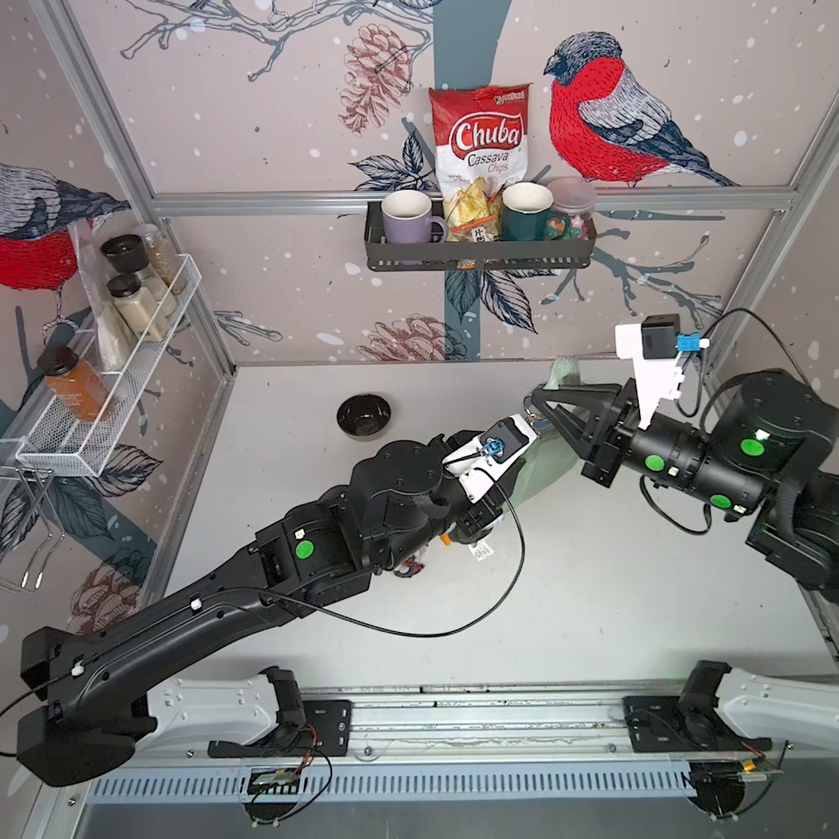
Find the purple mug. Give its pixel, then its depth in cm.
(407, 217), 81.7 cm
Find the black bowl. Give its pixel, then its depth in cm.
(357, 412), 107.6 cm
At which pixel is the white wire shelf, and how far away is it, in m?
(76, 452), 0.626 m
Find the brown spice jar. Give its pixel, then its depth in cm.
(164, 256), 86.1 cm
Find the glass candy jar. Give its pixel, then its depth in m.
(575, 196), 0.859 m
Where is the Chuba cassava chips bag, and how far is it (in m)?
(476, 158), 0.808 m
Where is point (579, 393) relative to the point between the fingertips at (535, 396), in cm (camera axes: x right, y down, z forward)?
3.5, -0.2, -2.8
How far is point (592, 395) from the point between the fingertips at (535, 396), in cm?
5.9
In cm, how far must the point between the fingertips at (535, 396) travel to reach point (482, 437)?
8.0
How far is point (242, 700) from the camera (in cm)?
58.8
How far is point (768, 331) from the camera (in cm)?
46.6
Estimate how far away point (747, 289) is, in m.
1.09
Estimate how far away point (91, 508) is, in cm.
82.5
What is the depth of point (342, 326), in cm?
121.4
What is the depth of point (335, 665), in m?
0.82
